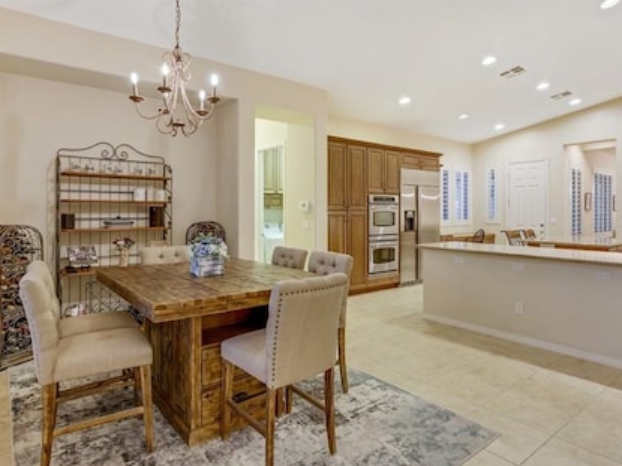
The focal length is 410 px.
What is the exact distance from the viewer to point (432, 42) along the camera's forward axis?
445 centimetres

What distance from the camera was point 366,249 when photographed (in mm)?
6285

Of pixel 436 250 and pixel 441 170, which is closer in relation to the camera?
pixel 436 250

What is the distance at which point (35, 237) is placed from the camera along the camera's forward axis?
12.8ft

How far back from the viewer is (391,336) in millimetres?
4309

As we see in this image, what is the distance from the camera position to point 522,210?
8433mm

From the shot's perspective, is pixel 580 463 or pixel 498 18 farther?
pixel 498 18

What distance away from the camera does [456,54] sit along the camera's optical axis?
15.7 ft

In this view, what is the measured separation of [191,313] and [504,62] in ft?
16.7

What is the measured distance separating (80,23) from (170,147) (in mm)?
1550

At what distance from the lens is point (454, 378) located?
3.30 metres

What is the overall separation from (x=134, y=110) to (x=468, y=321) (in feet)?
14.3

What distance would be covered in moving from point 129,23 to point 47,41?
0.70m

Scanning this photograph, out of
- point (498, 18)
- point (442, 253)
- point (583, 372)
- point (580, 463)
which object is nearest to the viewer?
point (580, 463)

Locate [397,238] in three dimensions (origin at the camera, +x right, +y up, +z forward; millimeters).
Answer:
(1427, -69, 6735)

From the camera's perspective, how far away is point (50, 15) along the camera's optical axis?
3379 mm

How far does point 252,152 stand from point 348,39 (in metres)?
1.65

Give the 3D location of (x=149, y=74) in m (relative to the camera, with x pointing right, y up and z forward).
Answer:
(-1.61, 1.60, 3.95)

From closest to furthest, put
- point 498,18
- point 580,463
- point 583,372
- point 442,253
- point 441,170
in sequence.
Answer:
point 580,463 < point 583,372 < point 498,18 < point 442,253 < point 441,170

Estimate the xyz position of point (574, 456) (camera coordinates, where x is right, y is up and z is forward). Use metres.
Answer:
(1.41, -1.19, 2.29)

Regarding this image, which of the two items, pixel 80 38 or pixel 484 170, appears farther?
pixel 484 170

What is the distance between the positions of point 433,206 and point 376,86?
262 centimetres

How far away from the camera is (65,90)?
13.3 feet
